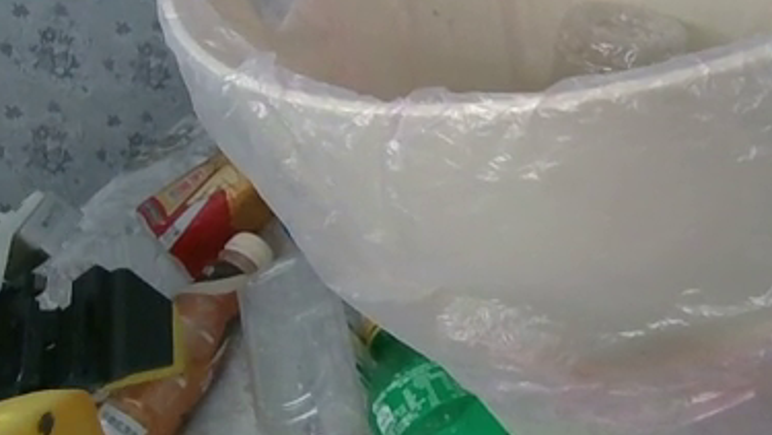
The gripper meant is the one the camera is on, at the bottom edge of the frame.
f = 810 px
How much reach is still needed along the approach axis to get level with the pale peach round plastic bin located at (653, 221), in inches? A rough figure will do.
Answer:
About 2 inches.
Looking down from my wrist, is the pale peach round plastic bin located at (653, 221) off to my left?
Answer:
No.
